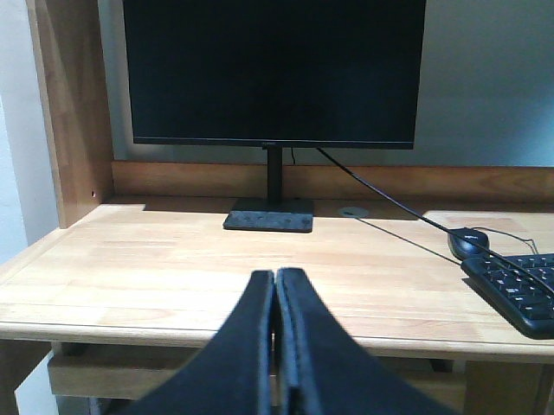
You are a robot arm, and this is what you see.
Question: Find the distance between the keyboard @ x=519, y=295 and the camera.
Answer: Approx. 0.545 m.

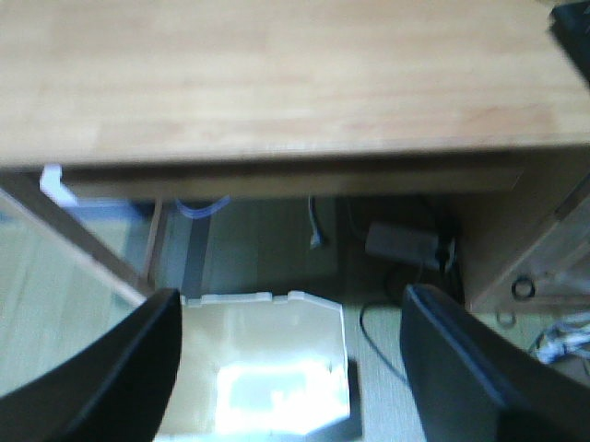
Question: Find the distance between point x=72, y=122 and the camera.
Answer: Approx. 0.497 m.

